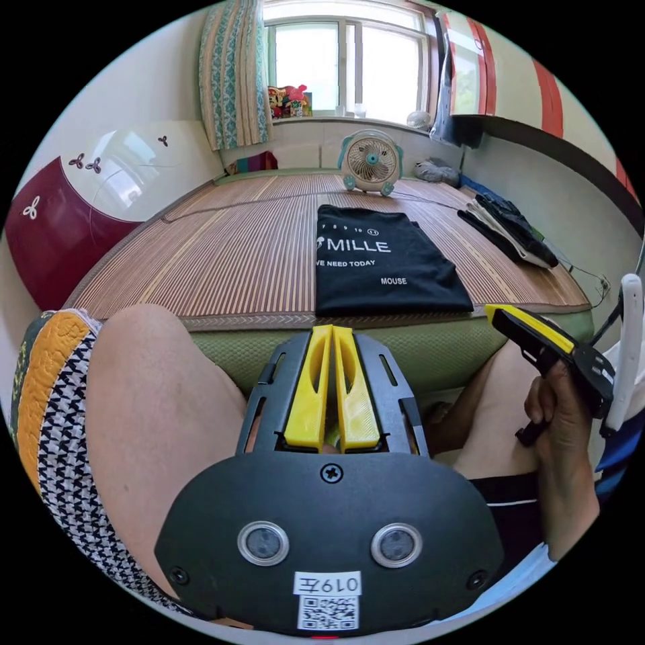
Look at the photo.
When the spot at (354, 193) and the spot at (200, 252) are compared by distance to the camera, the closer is the spot at (200, 252).
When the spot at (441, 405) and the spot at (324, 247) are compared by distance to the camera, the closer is the spot at (324, 247).
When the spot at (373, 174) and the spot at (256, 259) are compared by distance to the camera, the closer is the spot at (256, 259).
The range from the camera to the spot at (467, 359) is 0.37 m.
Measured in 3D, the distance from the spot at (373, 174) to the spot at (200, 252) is 0.95 m.
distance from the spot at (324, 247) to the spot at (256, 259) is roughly 0.18 m
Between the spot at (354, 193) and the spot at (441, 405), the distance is 1.13 m.
